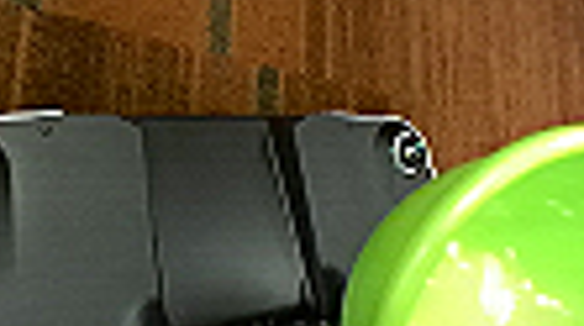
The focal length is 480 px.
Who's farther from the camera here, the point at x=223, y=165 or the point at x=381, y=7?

The point at x=381, y=7 is more distant.

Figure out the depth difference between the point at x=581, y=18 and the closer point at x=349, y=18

Looks like 62.8 centimeters.

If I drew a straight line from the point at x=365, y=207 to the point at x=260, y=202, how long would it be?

13.6 centimeters or so.

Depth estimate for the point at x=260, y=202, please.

58.9 centimeters.

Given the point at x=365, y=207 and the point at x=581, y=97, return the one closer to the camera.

Going with the point at x=365, y=207.

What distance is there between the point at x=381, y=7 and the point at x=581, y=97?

About 88.7 centimeters apart.

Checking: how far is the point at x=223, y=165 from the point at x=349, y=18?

Around 60.1 centimeters, point to point.

